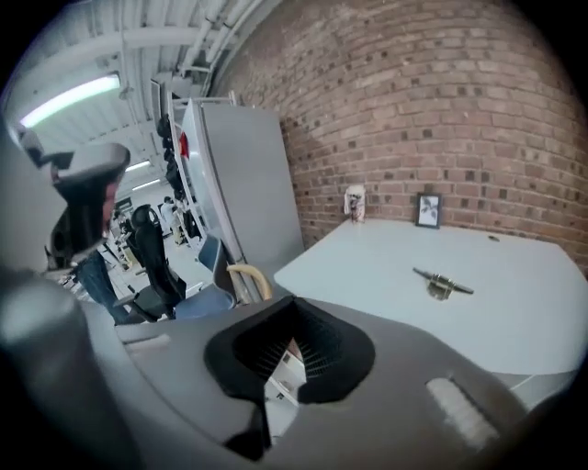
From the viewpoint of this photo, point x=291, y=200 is 91.9 centimeters away.
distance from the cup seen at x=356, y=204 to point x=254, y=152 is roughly 58.8 centimeters
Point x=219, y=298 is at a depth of 76.3 centimeters.
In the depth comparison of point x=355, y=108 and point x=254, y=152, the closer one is point x=355, y=108.
